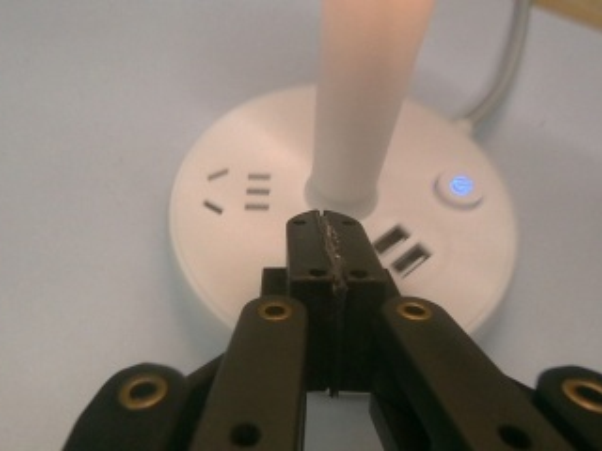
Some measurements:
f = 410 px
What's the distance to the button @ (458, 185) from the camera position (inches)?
That's 5.5 in.
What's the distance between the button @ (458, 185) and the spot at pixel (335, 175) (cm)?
About 6.0 cm apart.
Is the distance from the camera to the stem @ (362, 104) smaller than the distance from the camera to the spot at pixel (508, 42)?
Yes
